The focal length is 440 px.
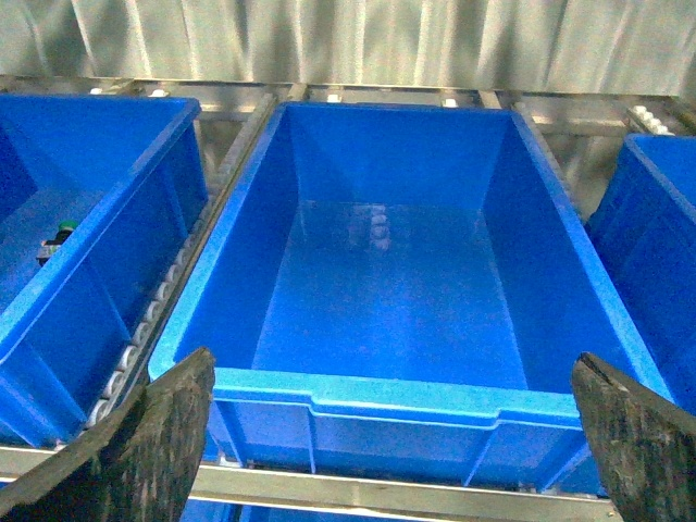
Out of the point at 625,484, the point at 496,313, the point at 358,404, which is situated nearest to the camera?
the point at 625,484

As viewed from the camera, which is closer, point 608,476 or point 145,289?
point 608,476

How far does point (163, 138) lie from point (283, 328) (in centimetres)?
28.5

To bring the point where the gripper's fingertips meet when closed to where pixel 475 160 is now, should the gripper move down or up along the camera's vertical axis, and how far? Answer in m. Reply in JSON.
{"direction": "up", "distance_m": 0.188}

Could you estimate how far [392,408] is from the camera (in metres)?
0.274

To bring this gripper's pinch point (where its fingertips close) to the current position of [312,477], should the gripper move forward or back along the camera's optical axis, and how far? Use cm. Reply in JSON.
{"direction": "forward", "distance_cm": 28.4}

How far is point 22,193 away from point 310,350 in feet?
1.951

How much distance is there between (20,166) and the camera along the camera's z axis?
72.6cm

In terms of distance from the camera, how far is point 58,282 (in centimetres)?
36.1

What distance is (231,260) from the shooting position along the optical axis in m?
0.435

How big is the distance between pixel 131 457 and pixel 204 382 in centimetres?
2.6

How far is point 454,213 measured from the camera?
73.8 centimetres

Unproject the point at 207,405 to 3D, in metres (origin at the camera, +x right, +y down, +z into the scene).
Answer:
(-0.032, 0.031, 0.097)

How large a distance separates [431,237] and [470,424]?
1.439 ft

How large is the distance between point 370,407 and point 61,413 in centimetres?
30.1

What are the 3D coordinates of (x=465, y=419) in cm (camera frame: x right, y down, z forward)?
(7.4, 9.7, 27.3)

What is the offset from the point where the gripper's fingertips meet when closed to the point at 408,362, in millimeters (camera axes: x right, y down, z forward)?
(61, 91, 402)

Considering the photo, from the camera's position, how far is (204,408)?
9.6cm

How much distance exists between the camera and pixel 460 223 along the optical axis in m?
0.715

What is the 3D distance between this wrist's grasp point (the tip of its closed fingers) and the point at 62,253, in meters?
0.383

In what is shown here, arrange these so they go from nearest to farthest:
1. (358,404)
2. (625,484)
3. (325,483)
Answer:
(625,484) < (358,404) < (325,483)

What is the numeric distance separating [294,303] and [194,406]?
1.607 ft

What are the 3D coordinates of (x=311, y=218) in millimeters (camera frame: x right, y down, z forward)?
(-61, -80, 727)

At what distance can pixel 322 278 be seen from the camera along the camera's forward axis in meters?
0.614

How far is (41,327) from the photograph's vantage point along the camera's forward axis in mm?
360

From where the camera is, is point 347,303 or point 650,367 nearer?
point 650,367
